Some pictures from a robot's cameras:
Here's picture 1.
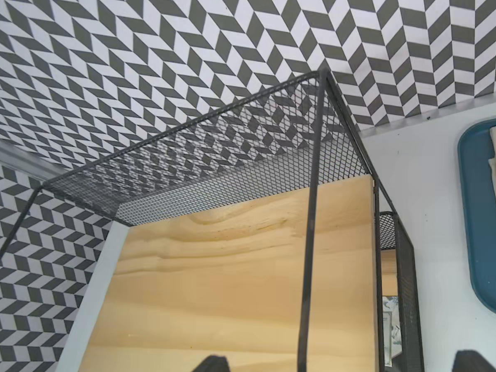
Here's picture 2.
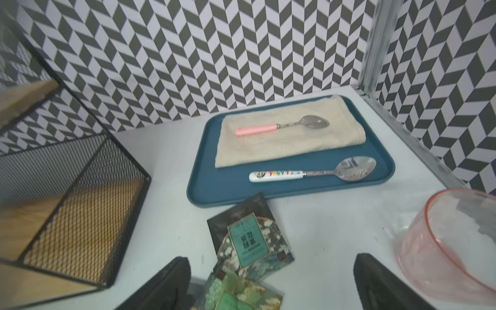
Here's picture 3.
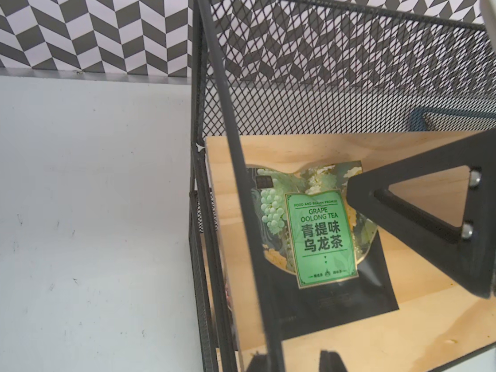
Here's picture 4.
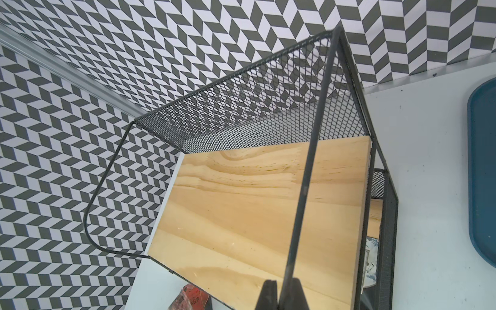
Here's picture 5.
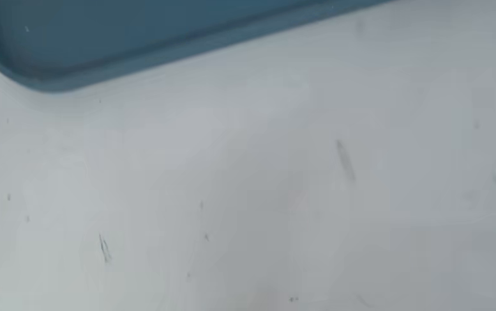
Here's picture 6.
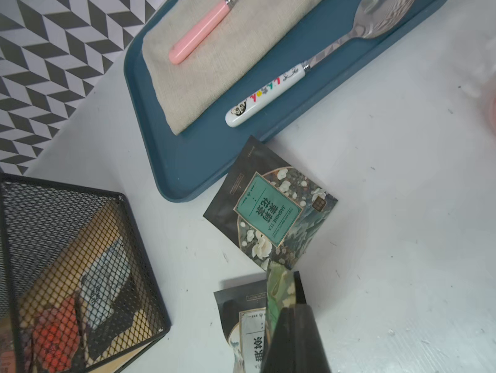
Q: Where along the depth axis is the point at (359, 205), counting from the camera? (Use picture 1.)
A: Approximately 0.185 meters
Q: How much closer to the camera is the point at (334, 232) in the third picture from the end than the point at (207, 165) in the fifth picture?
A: 0.048 meters
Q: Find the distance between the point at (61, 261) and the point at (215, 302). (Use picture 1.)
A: Approximately 0.675 meters
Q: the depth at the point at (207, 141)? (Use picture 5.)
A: Approximately 0.182 meters
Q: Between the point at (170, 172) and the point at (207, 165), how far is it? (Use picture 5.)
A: Approximately 0.015 meters
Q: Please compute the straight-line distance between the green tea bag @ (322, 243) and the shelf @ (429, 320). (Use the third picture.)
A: Approximately 0.075 meters
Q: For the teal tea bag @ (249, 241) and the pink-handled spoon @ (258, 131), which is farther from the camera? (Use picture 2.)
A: The pink-handled spoon
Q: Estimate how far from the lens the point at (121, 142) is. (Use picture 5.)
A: Approximately 0.182 meters
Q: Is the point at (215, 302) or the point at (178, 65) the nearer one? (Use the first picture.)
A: The point at (215, 302)
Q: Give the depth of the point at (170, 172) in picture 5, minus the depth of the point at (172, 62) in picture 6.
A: -0.096 meters
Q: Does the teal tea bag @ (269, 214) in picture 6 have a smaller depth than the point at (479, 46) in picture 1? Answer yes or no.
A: Yes
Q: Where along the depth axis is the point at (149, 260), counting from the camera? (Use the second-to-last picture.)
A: Approximately 0.168 meters
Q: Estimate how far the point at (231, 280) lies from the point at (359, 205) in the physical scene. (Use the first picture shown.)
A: Approximately 0.114 meters
